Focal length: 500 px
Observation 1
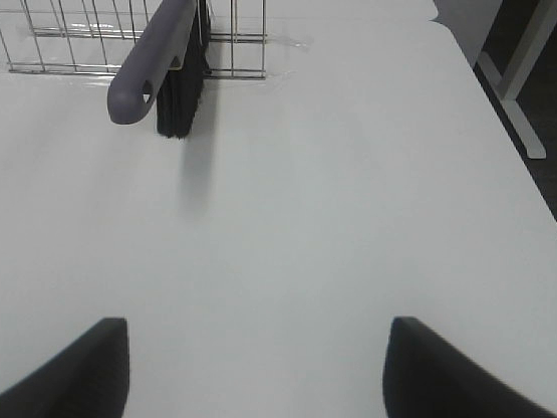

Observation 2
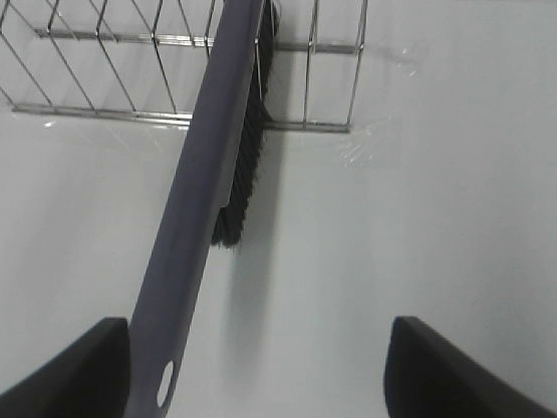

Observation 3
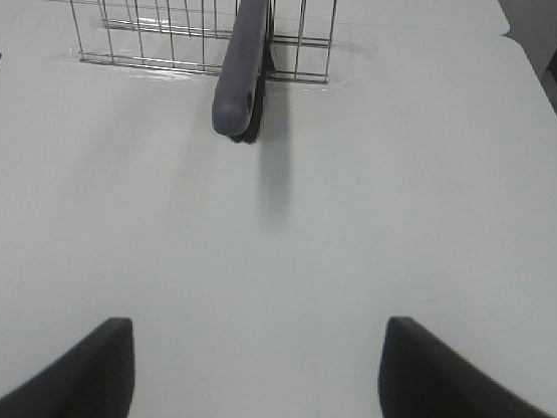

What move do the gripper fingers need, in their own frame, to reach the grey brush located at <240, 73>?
left 0.7 centimetres, up 4.3 centimetres and forward 28.2 centimetres
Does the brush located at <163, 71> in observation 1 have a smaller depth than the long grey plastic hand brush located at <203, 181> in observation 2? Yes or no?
no
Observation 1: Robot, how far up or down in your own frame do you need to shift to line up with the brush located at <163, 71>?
up 4.3 centimetres
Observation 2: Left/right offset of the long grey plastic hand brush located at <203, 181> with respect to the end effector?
left 2.8 centimetres
